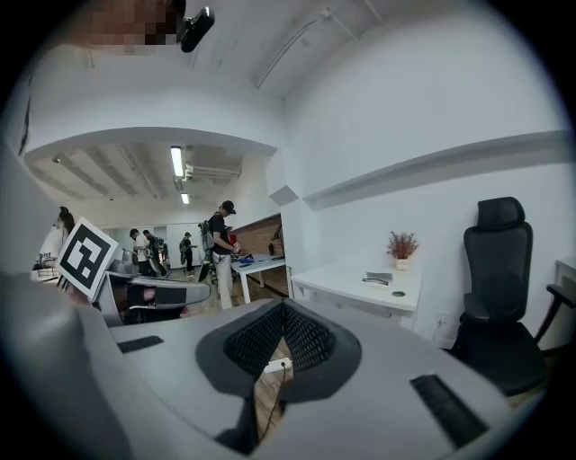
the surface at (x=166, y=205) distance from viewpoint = 4.8 m
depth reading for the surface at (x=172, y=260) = 4.8 m
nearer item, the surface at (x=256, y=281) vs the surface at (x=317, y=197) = the surface at (x=317, y=197)
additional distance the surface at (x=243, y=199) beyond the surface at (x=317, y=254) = 1.6 m
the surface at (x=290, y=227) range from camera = 1.7 m
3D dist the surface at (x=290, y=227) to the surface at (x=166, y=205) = 6.3 m
